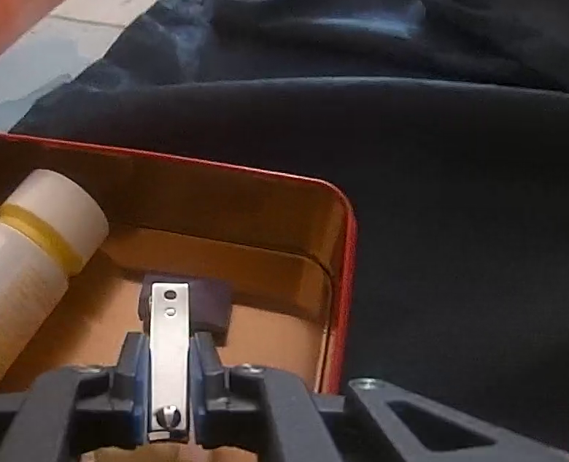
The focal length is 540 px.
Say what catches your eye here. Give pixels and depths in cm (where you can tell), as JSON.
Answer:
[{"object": "box", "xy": [338, 274]}, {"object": "metal nail clipper", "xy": [168, 339], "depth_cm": 13.0}, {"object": "bottle", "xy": [6, 296], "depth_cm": 18.4}]

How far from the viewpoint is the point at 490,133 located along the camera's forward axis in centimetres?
27.3

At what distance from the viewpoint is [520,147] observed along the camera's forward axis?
27.5 cm

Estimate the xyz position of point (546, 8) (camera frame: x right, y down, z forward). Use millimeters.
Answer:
(208, -163, 358)

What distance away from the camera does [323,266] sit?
241 mm

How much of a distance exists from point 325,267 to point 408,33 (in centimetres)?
21.8

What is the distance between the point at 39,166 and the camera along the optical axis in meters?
0.221

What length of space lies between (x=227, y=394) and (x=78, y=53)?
31.7cm

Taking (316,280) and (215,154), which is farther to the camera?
(215,154)

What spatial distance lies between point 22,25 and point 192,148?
5.759 feet

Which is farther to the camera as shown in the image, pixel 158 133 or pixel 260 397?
pixel 158 133

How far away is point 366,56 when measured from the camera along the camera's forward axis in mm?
355

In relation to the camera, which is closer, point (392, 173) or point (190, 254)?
point (190, 254)

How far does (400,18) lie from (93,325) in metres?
0.311

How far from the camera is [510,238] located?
26.7 cm

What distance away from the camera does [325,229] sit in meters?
0.221

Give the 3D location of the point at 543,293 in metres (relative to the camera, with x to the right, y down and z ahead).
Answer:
(0.130, 0.031, 0.247)

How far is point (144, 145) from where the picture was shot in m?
0.269
